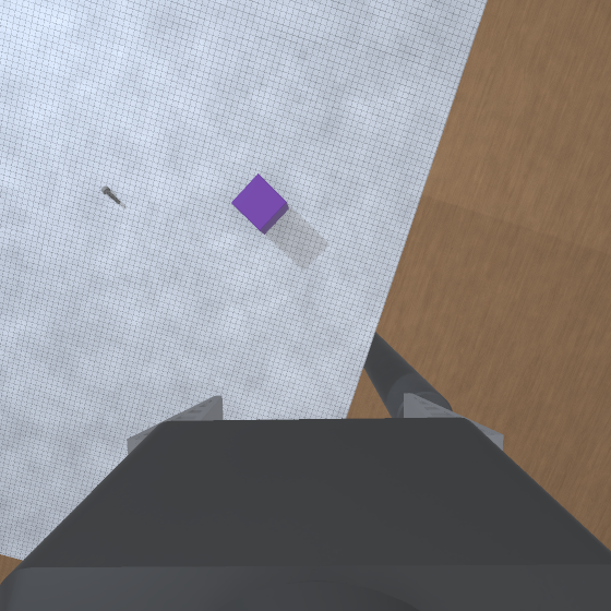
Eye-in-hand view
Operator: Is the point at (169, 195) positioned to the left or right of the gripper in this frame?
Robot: Left for the point at (169, 195).
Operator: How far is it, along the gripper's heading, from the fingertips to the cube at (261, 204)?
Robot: About 28.5 cm along the axis.
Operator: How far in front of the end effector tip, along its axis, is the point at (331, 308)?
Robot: 34.2 cm from the fingertips.
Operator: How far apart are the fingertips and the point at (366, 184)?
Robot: My estimate: 40.1 cm.
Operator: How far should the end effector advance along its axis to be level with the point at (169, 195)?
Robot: About 33.6 cm along the axis.
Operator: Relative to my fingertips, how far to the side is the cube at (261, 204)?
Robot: 6.7 cm left to line up with the cube at (261, 204).
